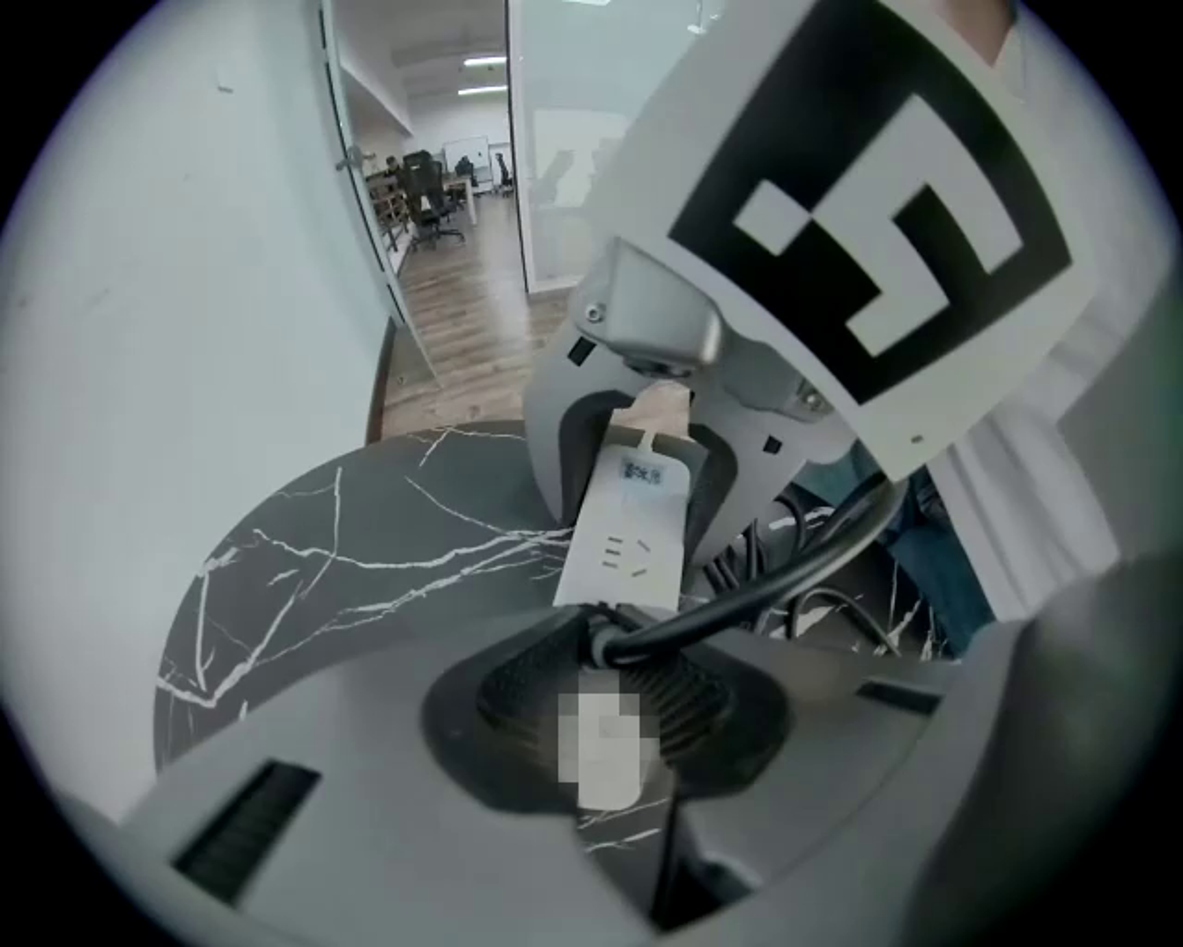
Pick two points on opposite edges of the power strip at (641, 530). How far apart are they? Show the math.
Real size ≈ 5.5 cm
Edge pixels: (578, 522), (682, 536)
Size in the image = √((682 − 578)² + (536 − 522)²) = 105 px
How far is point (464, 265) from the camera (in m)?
2.019
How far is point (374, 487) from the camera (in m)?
0.170
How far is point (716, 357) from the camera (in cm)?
6.4
